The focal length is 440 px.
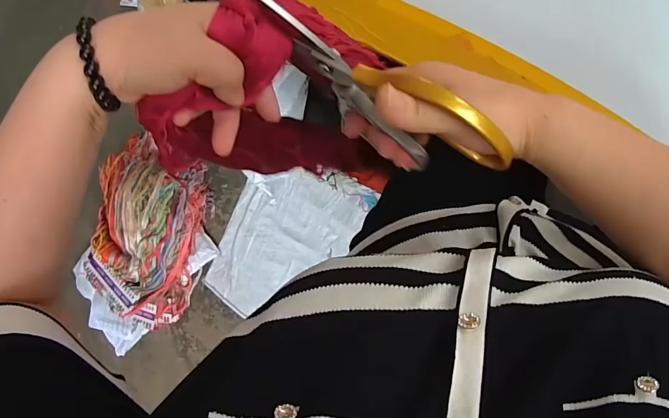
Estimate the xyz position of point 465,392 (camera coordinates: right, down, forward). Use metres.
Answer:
(0.064, 0.092, 0.197)

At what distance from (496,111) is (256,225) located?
42.19 inches

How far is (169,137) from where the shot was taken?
28.4cm

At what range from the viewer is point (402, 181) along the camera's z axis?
56.5 centimetres

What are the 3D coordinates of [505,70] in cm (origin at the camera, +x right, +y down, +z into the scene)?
(17.1, -13.8, 40.0)

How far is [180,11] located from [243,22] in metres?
0.040

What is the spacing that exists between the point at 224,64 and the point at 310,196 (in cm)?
96.7

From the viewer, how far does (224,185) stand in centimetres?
132.8

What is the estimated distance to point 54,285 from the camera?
0.270 m

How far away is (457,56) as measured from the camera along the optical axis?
41.6 centimetres

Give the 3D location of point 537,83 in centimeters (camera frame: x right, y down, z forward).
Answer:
(20.1, -12.4, 38.9)

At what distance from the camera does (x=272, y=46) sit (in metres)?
0.258

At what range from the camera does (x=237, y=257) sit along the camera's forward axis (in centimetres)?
130.3

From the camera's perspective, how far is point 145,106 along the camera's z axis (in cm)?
26.9

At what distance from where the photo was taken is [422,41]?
42.7 cm
